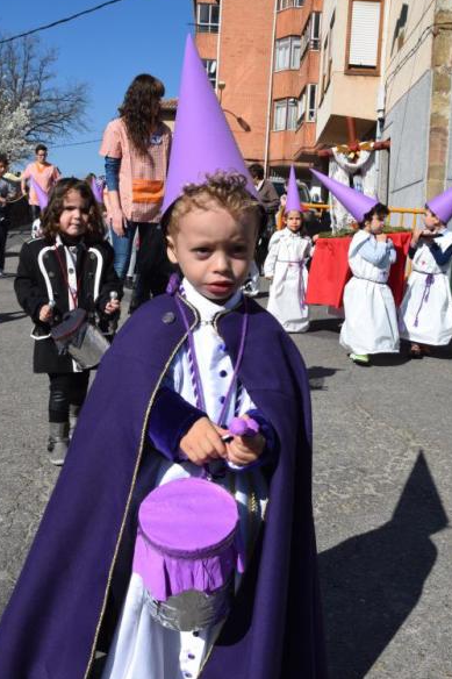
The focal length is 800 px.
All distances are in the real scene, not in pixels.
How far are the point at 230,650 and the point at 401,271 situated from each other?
7484mm

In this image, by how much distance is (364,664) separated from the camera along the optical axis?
2676 mm

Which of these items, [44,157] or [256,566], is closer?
[256,566]

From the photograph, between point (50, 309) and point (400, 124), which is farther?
point (400, 124)

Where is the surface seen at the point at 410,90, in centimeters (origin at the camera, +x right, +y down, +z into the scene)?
(334, -450, 1442)

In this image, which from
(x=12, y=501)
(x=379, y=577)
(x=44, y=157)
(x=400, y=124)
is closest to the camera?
(x=379, y=577)

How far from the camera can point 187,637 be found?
216cm

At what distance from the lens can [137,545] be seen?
1.98m

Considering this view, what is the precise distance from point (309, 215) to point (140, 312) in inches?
468

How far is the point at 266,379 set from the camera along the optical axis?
2056mm

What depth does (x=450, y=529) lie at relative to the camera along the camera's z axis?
12.6ft

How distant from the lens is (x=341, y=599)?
3096mm

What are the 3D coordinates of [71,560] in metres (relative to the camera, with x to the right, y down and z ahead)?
(-0.40, 0.57, 2.05)

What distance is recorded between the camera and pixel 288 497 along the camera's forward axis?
2.01m

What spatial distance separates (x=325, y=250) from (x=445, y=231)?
1706 mm

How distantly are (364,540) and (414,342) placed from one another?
16.6 feet

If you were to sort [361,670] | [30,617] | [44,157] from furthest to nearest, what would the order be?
[44,157] > [361,670] > [30,617]

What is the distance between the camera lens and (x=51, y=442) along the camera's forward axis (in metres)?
4.64

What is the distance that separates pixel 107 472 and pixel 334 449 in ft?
10.3

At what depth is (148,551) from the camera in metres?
1.88

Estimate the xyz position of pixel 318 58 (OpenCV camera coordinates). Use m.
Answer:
(3.89, -11.73, 33.49)

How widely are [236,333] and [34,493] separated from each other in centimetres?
234

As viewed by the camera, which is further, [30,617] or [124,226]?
[124,226]
